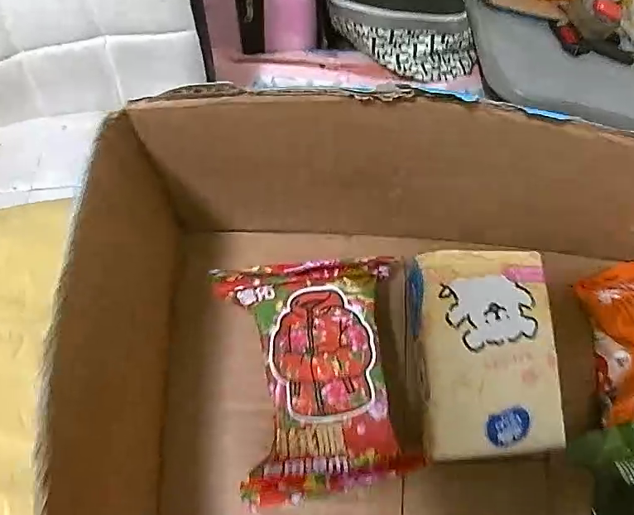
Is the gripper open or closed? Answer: Can't tell, no gripper is visible.
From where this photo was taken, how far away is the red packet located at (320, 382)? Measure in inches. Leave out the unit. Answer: 8.5
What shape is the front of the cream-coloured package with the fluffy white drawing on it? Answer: It is a rectangle, taller than it is wide.
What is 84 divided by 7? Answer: 12
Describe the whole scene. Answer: An open cardboard box holds several colourful packages, seen from above. Behind it are a pink item, something with a black and white pattern and a grey surface, while white quilted material and a yellow surface are on the left.
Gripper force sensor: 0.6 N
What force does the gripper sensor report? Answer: 0.6 N
